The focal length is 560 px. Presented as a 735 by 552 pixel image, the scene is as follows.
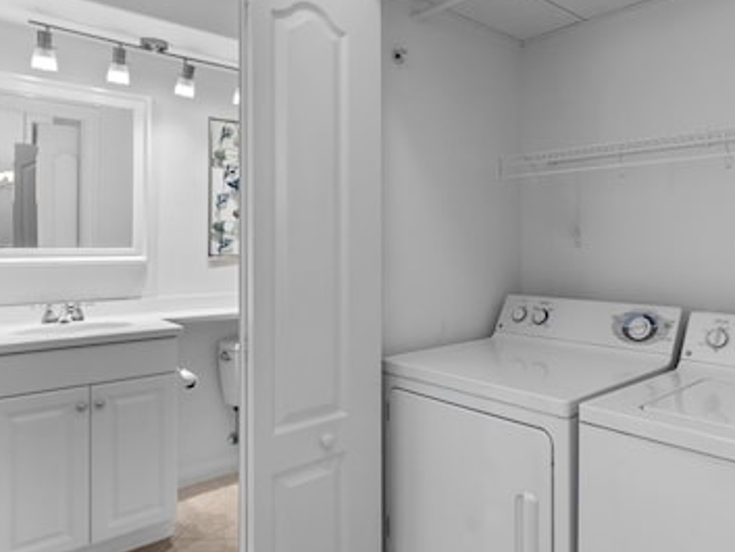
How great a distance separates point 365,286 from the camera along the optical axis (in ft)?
5.56

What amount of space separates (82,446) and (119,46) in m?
1.92

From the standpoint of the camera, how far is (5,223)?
3023 mm

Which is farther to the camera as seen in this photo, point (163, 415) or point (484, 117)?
point (163, 415)

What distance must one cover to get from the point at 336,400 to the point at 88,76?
2.44 m

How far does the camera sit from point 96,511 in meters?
2.64

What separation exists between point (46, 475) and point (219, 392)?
1.09 m

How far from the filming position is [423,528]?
5.53 ft

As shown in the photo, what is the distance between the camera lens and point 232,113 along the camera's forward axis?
356 cm

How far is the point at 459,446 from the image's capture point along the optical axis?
5.04 ft

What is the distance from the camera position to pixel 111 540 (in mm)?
2726

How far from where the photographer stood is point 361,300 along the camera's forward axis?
5.54 ft

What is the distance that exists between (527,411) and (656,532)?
37 cm

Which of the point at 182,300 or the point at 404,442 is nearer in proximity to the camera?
the point at 404,442

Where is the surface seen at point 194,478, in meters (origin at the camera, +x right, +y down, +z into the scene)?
(-0.94, 1.15, 3.51)

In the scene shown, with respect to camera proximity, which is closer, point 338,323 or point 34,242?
point 338,323

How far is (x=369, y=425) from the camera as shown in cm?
174

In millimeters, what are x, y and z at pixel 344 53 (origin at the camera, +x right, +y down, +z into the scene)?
(-57, -648, 1620)

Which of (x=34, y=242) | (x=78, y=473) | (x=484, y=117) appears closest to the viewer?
(x=484, y=117)

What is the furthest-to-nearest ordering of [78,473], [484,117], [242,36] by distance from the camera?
[78,473], [484,117], [242,36]

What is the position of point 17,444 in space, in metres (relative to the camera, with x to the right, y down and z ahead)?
(-1.30, 0.64, 2.49)

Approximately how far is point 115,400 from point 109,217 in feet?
3.51

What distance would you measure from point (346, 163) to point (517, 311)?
3.05 ft
